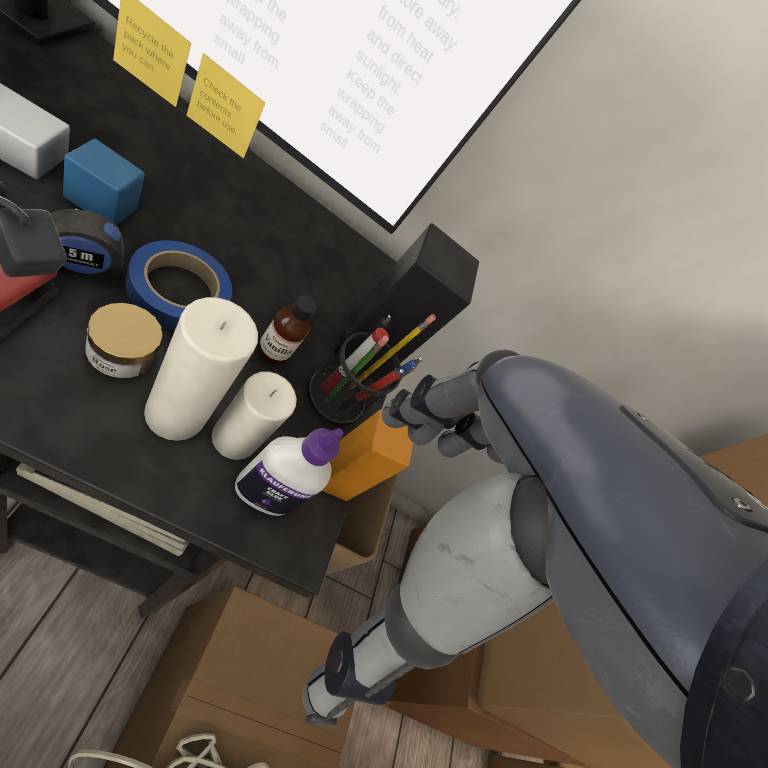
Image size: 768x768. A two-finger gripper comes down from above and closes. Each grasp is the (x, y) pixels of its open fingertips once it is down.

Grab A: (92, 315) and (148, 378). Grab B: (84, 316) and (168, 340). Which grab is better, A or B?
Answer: B

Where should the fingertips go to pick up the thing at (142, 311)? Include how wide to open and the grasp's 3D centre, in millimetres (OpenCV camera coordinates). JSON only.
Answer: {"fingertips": [[78, 340], [163, 352]], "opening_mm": 75, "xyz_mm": [-266, -38, 457]}

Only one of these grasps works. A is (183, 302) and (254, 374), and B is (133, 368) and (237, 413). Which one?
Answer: A

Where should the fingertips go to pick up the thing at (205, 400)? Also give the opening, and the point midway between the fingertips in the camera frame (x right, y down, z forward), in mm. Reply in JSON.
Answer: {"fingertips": [[163, 317], [260, 364]], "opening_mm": 81, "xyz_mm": [-138, -34, 364]}

